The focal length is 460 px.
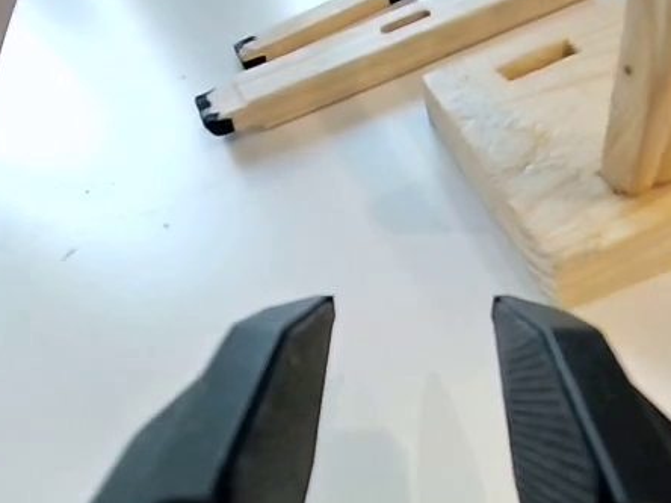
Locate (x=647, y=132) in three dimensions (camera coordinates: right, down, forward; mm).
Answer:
(88, -34, 124)

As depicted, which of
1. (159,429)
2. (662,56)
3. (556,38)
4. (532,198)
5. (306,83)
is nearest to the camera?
(159,429)

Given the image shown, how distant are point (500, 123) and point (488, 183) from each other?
0.096ft

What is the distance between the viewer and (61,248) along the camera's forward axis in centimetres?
26.7

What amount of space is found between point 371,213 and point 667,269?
121 mm

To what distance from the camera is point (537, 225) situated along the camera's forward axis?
0.147m

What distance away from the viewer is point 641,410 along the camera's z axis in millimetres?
55

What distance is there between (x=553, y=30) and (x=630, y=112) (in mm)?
115

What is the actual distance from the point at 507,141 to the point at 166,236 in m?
0.170

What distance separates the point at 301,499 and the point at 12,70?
531 millimetres

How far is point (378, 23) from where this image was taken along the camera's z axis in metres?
0.287

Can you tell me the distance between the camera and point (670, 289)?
0.468 ft

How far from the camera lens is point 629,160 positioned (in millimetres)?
133

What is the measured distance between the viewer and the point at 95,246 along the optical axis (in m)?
0.259

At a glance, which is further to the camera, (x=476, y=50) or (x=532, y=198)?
(x=476, y=50)

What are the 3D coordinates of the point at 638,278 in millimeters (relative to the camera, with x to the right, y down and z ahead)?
(104, 9, 146)

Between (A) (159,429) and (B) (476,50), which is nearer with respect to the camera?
(A) (159,429)

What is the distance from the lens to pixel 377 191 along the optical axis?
0.223 m

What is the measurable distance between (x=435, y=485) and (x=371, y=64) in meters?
0.227

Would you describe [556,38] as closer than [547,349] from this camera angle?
No

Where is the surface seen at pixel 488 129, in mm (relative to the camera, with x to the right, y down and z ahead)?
(63, -50, 187)

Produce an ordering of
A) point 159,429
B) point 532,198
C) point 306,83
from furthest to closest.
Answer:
point 306,83, point 532,198, point 159,429

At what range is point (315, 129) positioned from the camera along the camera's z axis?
0.893 ft
